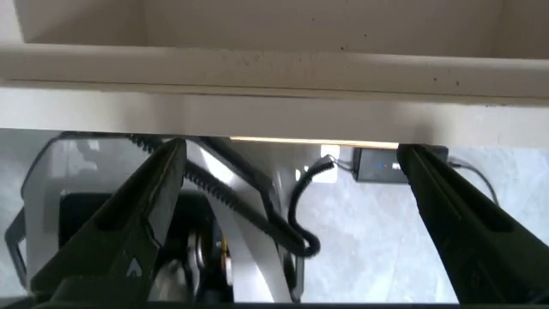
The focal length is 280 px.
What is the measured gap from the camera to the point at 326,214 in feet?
2.12

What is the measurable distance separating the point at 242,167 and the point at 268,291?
0.21 metres

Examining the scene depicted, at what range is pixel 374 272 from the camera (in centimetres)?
70.2

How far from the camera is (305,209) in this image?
649 mm

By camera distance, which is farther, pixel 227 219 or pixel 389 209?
pixel 389 209

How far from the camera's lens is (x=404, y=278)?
0.70 meters

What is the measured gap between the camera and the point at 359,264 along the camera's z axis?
693 millimetres

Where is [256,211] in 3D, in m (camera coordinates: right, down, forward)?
(-0.026, 0.089, 0.427)

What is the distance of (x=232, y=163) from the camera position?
41.9 cm

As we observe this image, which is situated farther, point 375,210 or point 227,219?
point 375,210

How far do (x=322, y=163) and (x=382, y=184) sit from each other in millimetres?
140

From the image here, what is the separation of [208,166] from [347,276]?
50.9 cm

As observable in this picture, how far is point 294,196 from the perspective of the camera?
63.7 centimetres

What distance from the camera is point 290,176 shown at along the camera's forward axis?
0.63m

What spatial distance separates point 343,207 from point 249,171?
0.30 m

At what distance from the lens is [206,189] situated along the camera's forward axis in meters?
0.40

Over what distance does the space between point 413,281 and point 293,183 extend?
1.340 ft

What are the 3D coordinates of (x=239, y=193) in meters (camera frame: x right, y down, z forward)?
(-0.050, 0.061, 0.422)

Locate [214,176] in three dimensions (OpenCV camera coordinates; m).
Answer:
(-0.086, 0.034, 0.412)

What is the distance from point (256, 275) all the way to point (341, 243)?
0.29m

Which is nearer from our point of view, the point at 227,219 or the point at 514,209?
the point at 227,219
